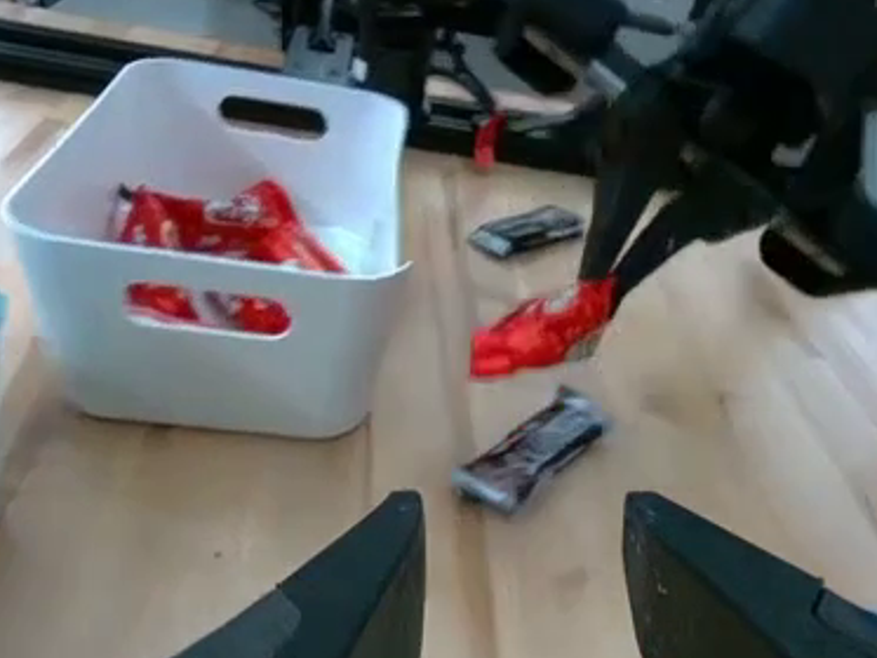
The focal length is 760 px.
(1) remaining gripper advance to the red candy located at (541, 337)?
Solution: 14.8 cm
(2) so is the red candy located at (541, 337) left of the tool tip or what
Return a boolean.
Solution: false
